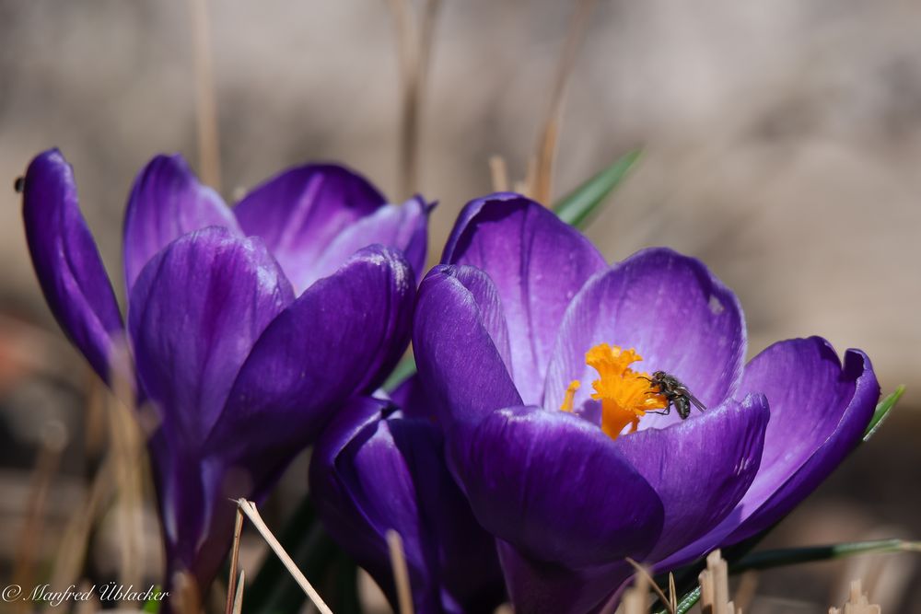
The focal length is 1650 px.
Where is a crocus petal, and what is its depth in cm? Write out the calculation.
Location: (68, 260)
Endpoints: (37, 156), (107, 381)
Apparent size = sqrt((107 - 37)**2 + (381 - 156)**2) = 236 px
True size ~ 2.4 cm
Depth = focal length * true size / apparent size = 1650 * 2.4 / 236 = 16.8 cm
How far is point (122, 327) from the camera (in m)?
0.17
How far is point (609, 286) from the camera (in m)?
0.18
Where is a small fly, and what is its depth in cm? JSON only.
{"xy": [674, 394], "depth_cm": 17.3}
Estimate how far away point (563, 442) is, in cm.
14.8
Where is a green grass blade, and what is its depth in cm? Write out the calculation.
Location: (594, 191)
Endpoints: (563, 220), (640, 151)
Apparent size = sqrt((640 - 563)**2 + (220 - 151)**2) = 103 px
True size ~ 1.4 cm
Depth = focal length * true size / apparent size = 1650 * 1.4 / 103 = 22.4 cm
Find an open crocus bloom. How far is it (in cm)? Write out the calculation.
Location: (233, 319)
Endpoints: (170, 577), (325, 165)
Apparent size = sqrt((325 - 170)**2 + (577 - 165)**2) = 440 px
True size ~ 4.5 cm
Depth = focal length * true size / apparent size = 1650 * 4.5 / 440 = 16.9 cm
